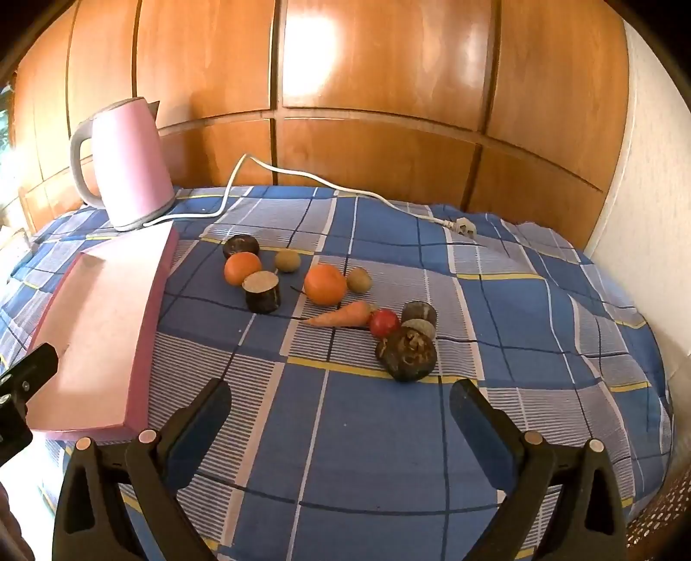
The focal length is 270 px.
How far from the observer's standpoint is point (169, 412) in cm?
15.4

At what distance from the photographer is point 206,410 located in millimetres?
80

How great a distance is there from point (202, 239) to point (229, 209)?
0.100 m

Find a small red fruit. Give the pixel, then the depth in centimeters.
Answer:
(385, 323), 22.0 centimeters

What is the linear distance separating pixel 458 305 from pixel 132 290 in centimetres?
37.1

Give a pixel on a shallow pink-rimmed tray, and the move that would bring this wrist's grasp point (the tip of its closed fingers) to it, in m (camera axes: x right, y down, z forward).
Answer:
(147, 310), offset (-0.168, -0.028, 0.058)

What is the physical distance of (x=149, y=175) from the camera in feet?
1.095

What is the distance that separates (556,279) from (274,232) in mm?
449

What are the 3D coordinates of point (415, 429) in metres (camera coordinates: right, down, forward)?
(0.054, 0.090, 0.167)

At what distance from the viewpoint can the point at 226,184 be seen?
0.498m

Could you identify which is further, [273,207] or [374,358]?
[273,207]

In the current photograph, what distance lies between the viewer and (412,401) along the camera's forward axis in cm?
18.5

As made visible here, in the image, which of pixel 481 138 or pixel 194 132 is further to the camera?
pixel 194 132

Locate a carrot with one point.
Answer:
[343,315]

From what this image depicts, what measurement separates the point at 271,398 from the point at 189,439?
11.5 cm

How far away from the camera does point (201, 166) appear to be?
1.541 feet

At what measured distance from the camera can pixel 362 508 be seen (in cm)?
12.3

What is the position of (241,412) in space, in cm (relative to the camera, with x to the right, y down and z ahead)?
(-6.9, 7.8, 16.6)

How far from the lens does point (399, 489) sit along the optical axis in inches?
5.25

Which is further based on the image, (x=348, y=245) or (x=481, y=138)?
(x=481, y=138)

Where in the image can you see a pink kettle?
(125,166)
